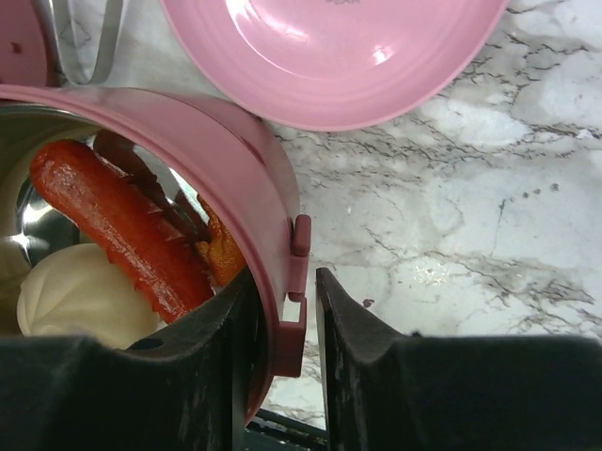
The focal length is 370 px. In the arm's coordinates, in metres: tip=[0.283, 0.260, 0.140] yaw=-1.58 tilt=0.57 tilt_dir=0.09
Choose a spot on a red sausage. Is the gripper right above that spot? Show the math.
Red sausage: at (88, 190)
Spot straight below the gripper: (289, 276)
Error right in the picture ≈ -0.073 m
Error up in the picture ≈ 0.037 m
Picture right, in the arm's axes = (cos(yaw), sin(yaw)) = (cos(-1.58), sin(-1.58)) = (-0.009, -1.000)
Picture up, in the arm's axes = (-sin(yaw), cos(yaw)) = (1.000, -0.009)
Move = error right · picture right + error up · picture up = -0.073 · (-0.009, -1.000) + 0.037 · (1.000, -0.009) = (0.038, 0.073) m
Target = tip + move = (0.283, 0.260) + (0.038, 0.073) = (0.321, 0.333) m
Length of the move = √(0.038² + 0.073²) = 0.082 m
Lined up (within 0.02 m)? 0.082 ≥ 0.02, so no
